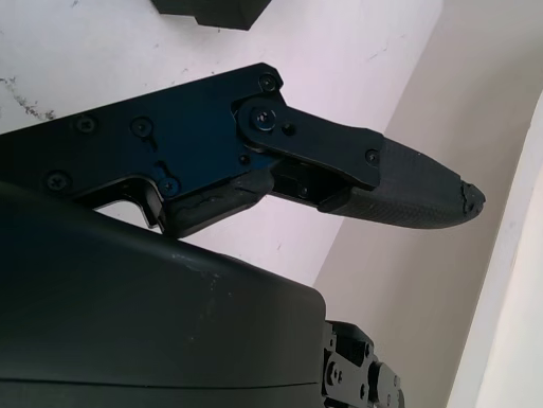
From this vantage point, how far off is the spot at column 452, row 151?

116.6 centimetres.

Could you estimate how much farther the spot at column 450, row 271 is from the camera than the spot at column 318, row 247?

31.0 centimetres.

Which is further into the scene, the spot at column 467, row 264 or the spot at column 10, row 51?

The spot at column 467, row 264.

